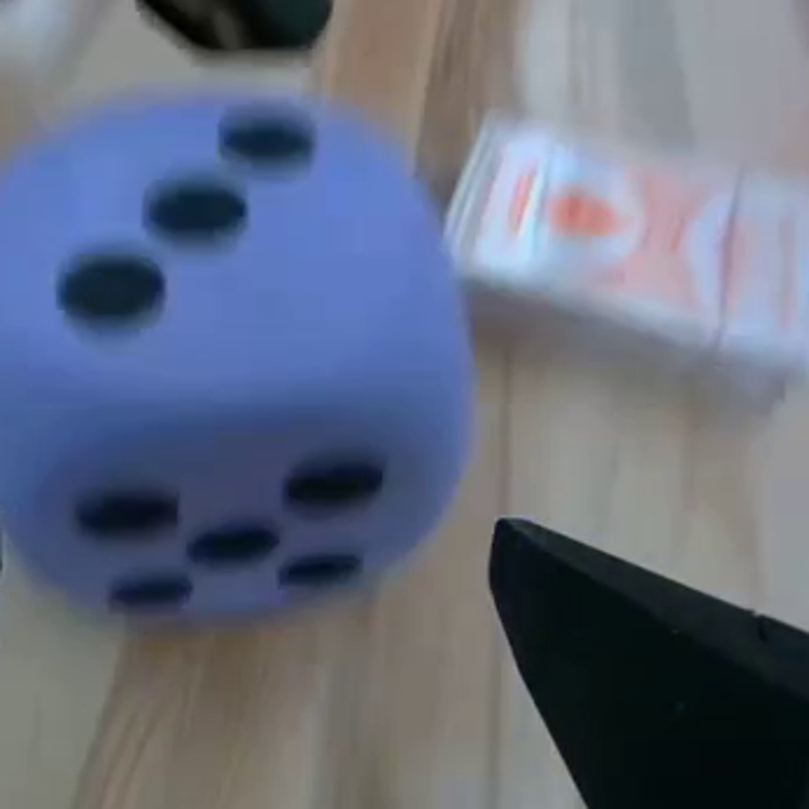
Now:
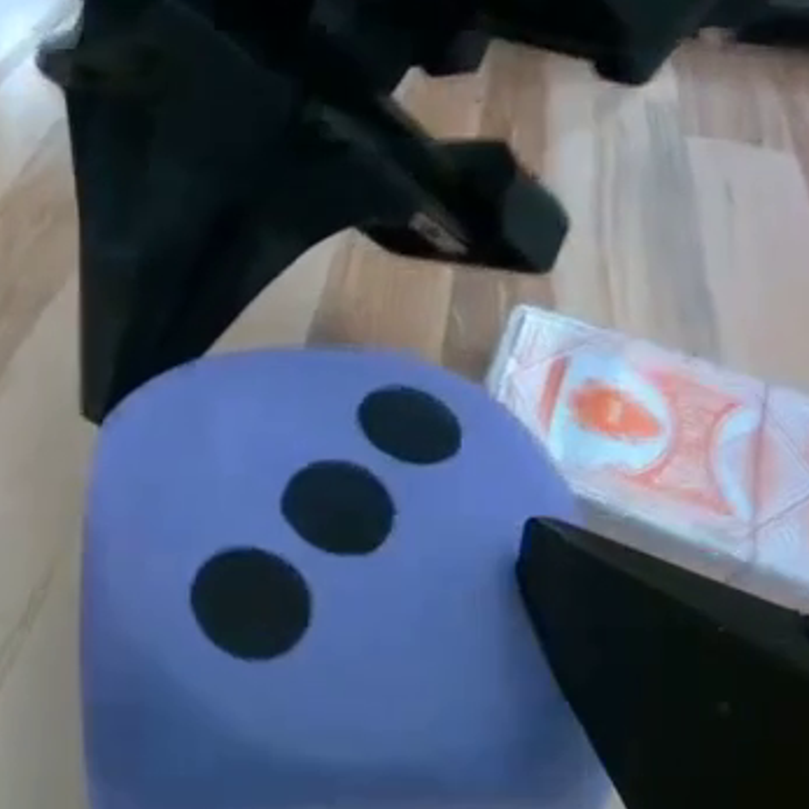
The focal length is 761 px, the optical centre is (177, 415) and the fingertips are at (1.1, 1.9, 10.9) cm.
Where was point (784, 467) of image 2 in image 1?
[755, 252]
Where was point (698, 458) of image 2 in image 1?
[667, 249]
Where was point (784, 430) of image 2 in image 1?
[756, 217]
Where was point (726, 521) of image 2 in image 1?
[694, 306]
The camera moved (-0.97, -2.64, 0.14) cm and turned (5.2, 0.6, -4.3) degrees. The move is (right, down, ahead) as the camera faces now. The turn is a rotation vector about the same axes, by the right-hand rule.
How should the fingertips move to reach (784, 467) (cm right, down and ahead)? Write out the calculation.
In image 1: (755, 252)
Lens distortion: small
With the camera's turn undone = (755, 252) rotated by (-5.2, -0.6, 4.3) degrees = (743, 366)
Disparity in y = 366 − 467 = -101 px
Pixels from centre = 366 − 415 = -49 px
Depth = (focal length × move down − pixels from centre × move ahead) ÷ disparity = (761 × (-2.64) − (-49) × 0.14) ÷ (-101) = (-2009.04 − (-6.86)) ÷ (-101) = -2002.18 ÷ (-101) = 19.8 cm
Right of the camera ≈ 16.0 cm
Down from the camera ≈ 1.4 cm
Offset = (right, down, depth) − fingertips = (16.0, 1.4, 19.8) − (1.1, 1.9, 10.9) = (14.9, -0.5, 8.9) cm
Is that point where the fingertips would close? no
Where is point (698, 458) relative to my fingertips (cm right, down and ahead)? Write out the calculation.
In image 1: (667, 249)
Lens distortion: small
With the camera's turn undone = (667, 249) rotated by (-5.2, -0.6, 4.3) degrees = (658, 357)
Disparity in y = 357 − 458 = -101 px
Pixels from centre = 357 − 415 = -58 px
Depth = (focal length × move down − pixels from centre × move ahead) ÷ disparity = (761 × (-2.64) − (-58) × 0.14) ÷ (-101) = (-2009.04 − (-8.12)) ÷ (-101) = -2000.92 ÷ (-101) = 19.8 cm
Right of the camera = (x − centre x) × depth ÷ focal length = (698 − 177) × 19.8 ÷ 761 = 13.6 cm
Down from the camera = (y − centre y) × depth ÷ focal length = (458 − 415) × 19.8 ÷ 761 = 1.1 cm
Offset = (right, down, depth) − fingertips = (13.6, 1.1, 19.8) − (1.1, 1.9, 10.9) = (12.5, -0.8, 8.9) cm
Is that point where the fingertips would close? no
